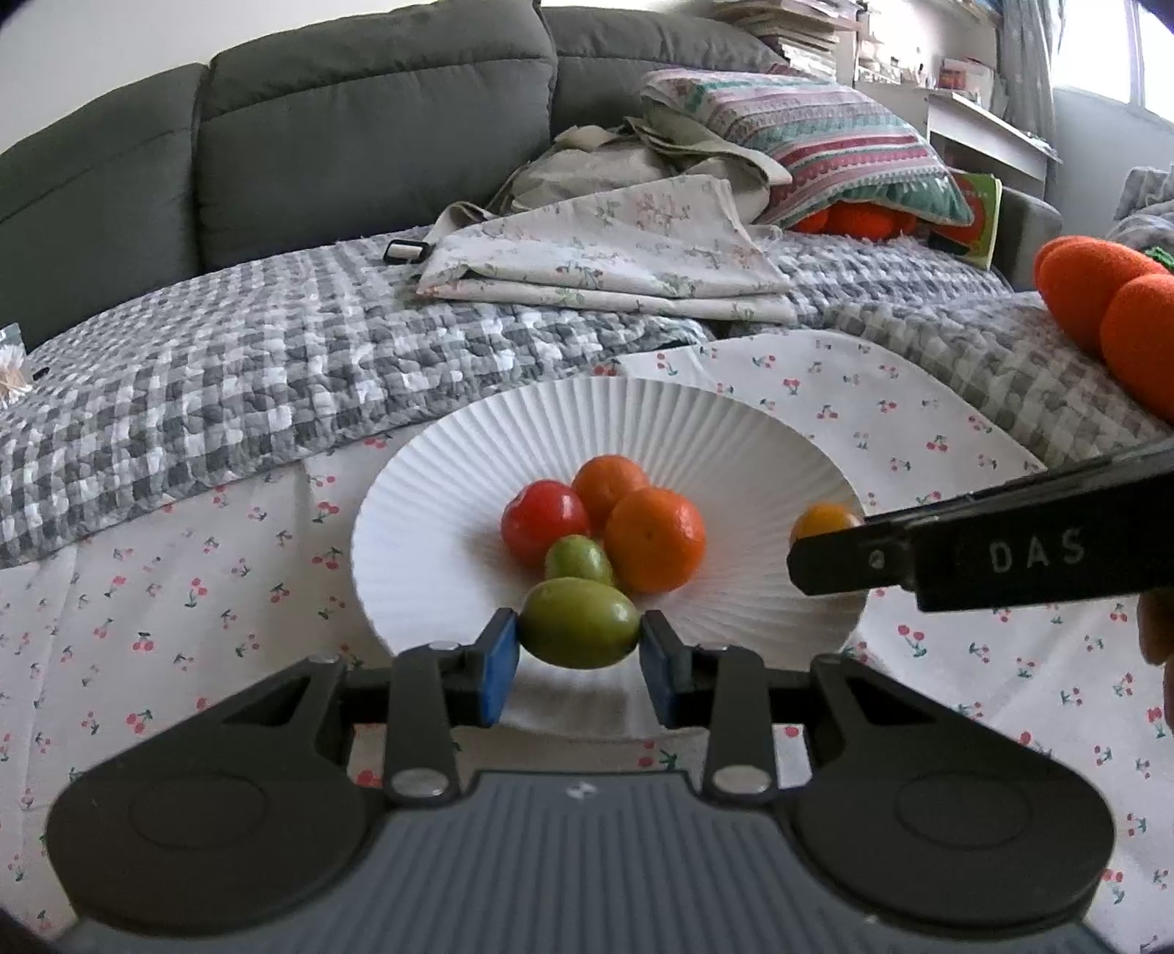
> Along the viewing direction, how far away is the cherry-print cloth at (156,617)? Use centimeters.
Maybe 21.2 cm.
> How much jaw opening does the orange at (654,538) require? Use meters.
It's about 0.039 m across.
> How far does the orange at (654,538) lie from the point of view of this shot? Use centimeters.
Somewhere near 20.4 cm.
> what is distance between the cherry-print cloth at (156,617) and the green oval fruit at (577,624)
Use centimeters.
~23.2 cm
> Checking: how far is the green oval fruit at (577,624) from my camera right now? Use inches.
Roughly 5.3 in from the viewpoint.
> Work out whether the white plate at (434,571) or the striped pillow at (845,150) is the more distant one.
The striped pillow is more distant.
